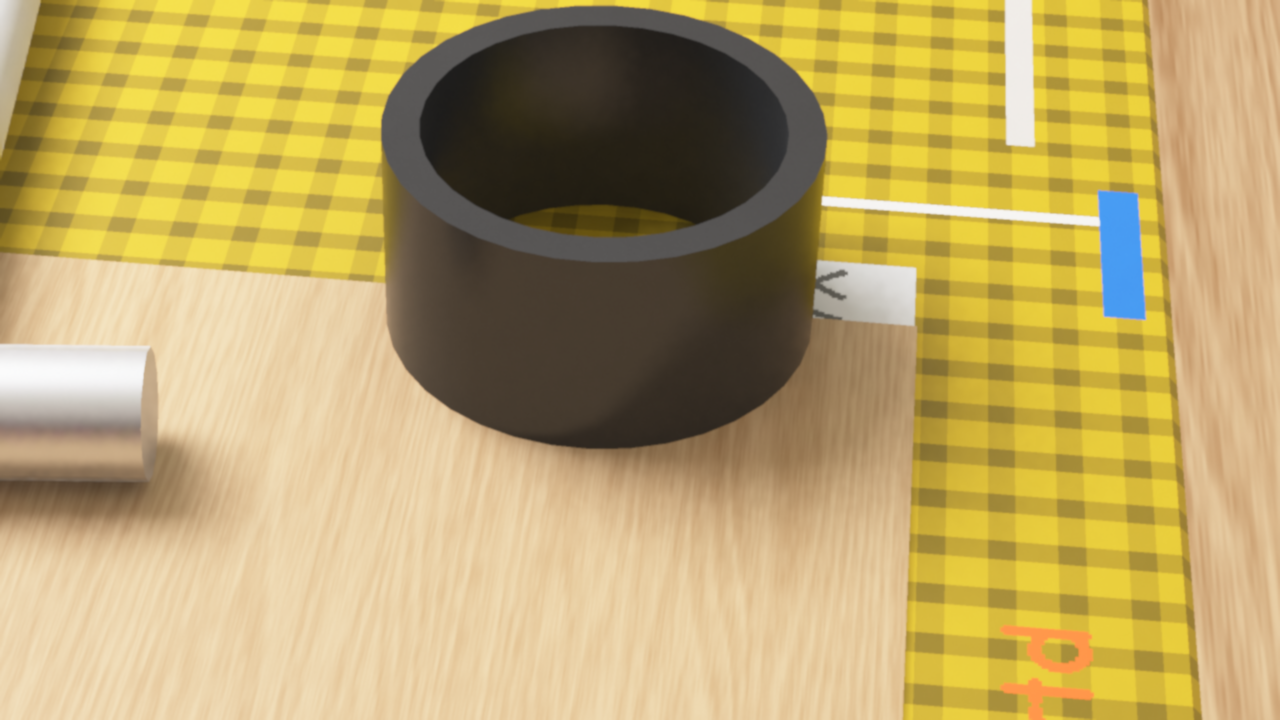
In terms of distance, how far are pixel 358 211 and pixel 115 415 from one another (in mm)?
108

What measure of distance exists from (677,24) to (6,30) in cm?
15.8

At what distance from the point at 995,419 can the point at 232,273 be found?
0.551 feet

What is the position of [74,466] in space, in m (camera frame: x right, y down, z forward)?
(-0.111, 0.021, 0.597)

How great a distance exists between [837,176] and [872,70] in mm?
45

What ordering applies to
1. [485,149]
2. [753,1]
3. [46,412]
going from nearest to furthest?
[46,412] → [485,149] → [753,1]

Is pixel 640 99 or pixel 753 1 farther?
pixel 753 1

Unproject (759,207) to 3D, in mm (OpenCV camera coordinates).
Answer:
(24, -30, 607)

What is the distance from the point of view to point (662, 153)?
675mm

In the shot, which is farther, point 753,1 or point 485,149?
point 753,1

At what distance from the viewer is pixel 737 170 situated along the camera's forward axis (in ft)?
2.177

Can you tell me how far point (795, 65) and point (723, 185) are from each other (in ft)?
0.245

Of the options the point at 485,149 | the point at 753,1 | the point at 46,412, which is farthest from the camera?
the point at 753,1

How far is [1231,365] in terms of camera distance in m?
1.904

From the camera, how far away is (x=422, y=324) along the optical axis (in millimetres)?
624

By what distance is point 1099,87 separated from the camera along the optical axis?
73.1cm

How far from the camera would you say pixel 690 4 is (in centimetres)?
75.4

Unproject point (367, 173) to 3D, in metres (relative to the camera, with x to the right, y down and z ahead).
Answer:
(-0.062, -0.042, 0.695)

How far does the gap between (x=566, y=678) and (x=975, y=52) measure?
23.7cm

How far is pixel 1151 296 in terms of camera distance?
2.191 ft

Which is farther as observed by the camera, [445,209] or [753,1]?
[753,1]

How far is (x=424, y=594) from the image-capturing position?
1.927 ft

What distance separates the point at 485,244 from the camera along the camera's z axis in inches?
23.48
